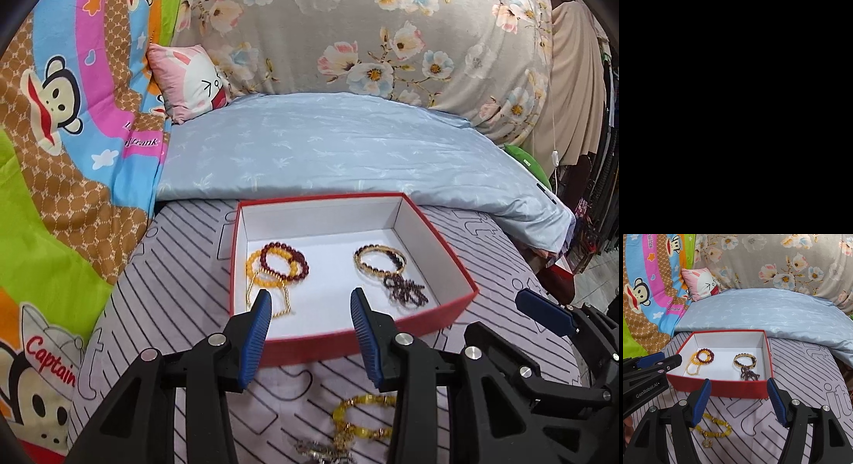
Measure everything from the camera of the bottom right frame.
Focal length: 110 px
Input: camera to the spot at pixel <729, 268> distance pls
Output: 88.8 cm.
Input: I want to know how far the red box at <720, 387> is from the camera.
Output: 19.8 cm.
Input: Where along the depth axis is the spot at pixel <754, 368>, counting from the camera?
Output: 28.4 cm.
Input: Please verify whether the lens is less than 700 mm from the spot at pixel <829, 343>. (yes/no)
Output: Yes.
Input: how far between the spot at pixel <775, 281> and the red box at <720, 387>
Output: 108.2 cm.
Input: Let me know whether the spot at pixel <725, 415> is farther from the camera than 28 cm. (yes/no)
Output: No.
